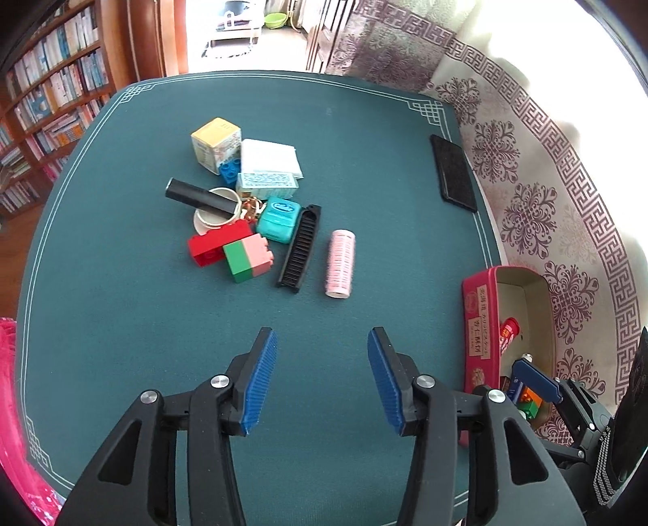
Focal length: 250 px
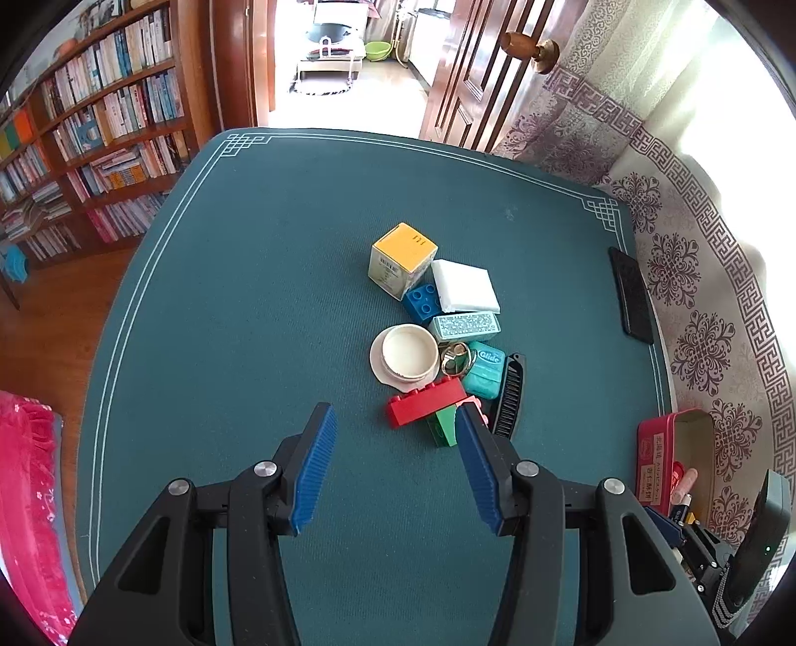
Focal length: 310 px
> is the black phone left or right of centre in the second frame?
right
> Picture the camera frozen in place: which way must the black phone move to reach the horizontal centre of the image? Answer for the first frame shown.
left
